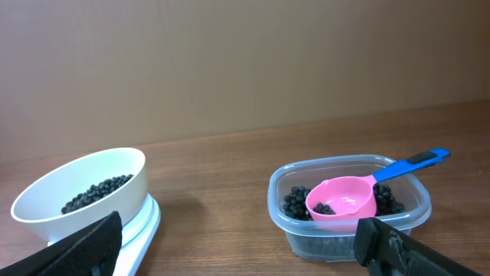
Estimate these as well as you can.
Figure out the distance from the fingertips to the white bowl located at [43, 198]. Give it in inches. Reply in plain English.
Measured from the fingertips, the white bowl is 15.3 inches away.
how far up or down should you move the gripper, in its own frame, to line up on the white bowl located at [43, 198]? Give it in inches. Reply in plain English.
The up/down offset of the white bowl located at [43, 198] from the tool axis, in the tool frame, is 6.1 inches down.
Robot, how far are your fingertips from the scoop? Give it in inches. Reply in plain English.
Distance from the fingertips to the scoop: 9.0 inches.
